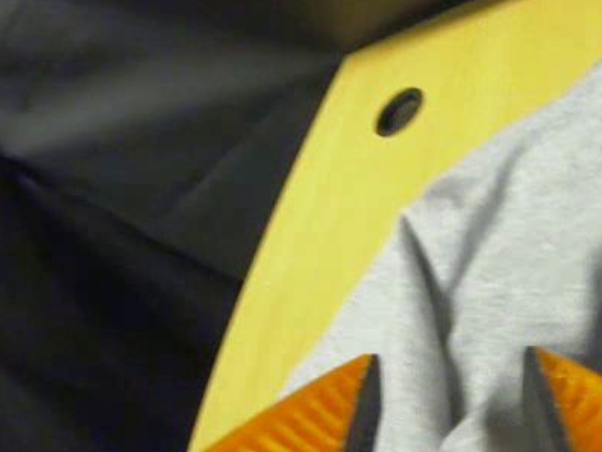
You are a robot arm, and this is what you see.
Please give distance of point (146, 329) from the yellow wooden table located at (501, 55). Point (146, 329) and the yellow wooden table located at (501, 55) are 80.0 centimetres apart.
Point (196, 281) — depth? Point (196, 281) sits 86.2 centimetres from the camera.
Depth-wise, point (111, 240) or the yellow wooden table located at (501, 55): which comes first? Of point (111, 240) and the yellow wooden table located at (501, 55), the one in front from the camera's view is the yellow wooden table located at (501, 55).
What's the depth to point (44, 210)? Looking through the camera, point (44, 210) is about 73.0 centimetres away.
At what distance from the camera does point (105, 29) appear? Point (105, 29) sits 46.3 centimetres from the camera.
